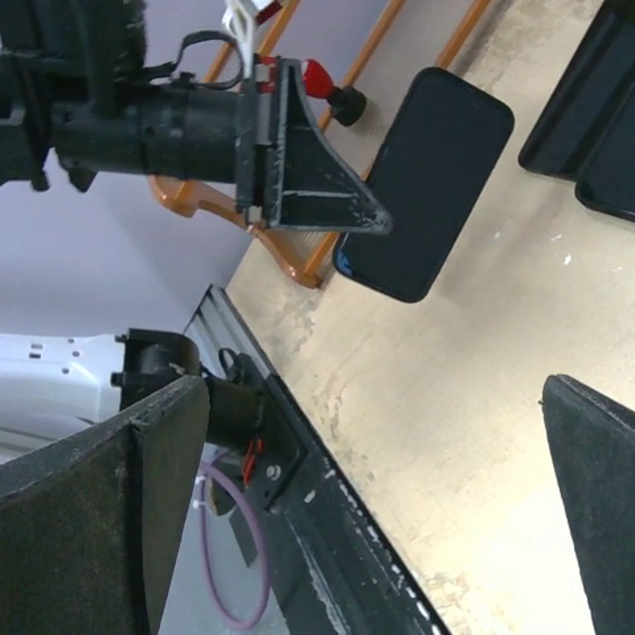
Suppose the robot spins its wrist half a turn around the camera's viewing axis. Would the phone seen at (625, 32) then appear left or right of the black glossy smartphone seen at (454, 125)?
left
Hauling the black glossy smartphone seen at (454, 125) over to the phone seen at (625, 32), which side of the black glossy smartphone seen at (454, 125) is the leading side, left or right?
right
